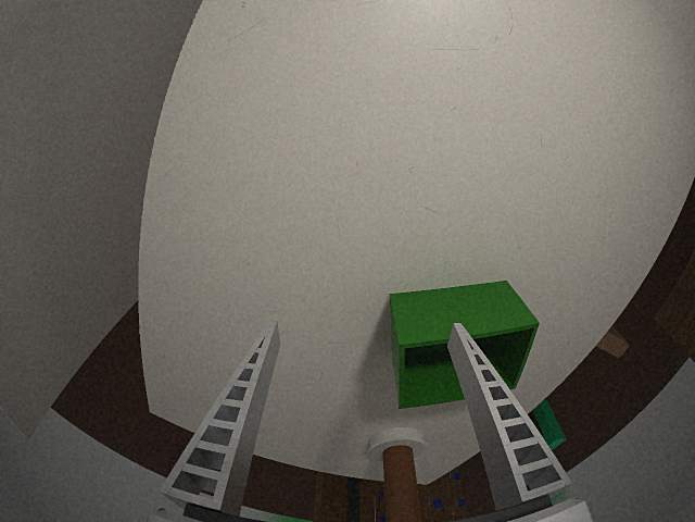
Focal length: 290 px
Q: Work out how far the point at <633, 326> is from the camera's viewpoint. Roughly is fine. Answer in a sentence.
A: It's about 1341 mm away.
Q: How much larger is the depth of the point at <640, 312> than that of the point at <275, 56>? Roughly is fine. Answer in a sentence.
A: The gap is 1108 mm.
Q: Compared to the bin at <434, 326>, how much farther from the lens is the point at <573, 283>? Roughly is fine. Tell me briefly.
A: 42 mm more distance.
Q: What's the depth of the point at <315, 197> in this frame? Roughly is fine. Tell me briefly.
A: Somewhere near 228 mm.
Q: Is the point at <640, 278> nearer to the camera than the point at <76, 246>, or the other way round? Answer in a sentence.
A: Pretty sure it's the point at <640, 278>.
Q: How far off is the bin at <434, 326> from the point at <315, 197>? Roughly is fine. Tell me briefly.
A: roughly 139 mm
